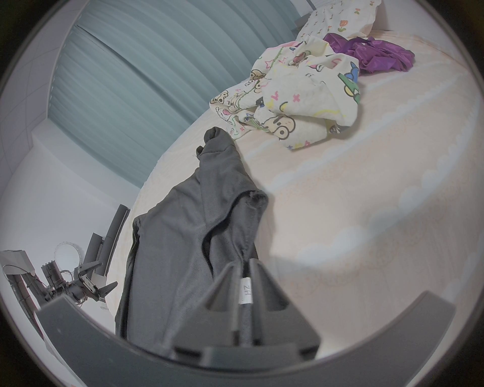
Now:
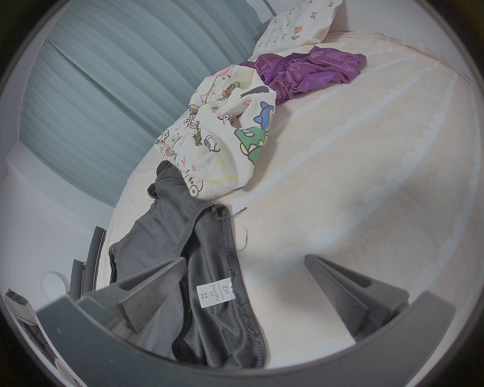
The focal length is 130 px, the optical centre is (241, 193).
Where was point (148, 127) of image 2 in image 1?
[182, 112]
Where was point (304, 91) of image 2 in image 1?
[371, 70]
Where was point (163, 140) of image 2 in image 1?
[222, 99]
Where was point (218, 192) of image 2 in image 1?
[311, 137]
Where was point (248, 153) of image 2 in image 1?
[353, 95]
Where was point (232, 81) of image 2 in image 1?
[304, 49]
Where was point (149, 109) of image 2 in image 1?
[185, 94]
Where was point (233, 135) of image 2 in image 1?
[336, 78]
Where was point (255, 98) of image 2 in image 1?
[345, 57]
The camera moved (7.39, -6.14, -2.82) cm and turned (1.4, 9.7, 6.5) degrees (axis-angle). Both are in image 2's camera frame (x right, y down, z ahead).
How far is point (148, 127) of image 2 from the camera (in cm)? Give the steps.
Same point in image 1: (182, 112)
Lens distortion: too large to triangulate
Estimated depth ~ 115.8 cm
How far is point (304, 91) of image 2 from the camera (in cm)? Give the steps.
Same point in image 1: (371, 70)
Lens distortion: too large to triangulate
Estimated depth ~ 17.0 cm
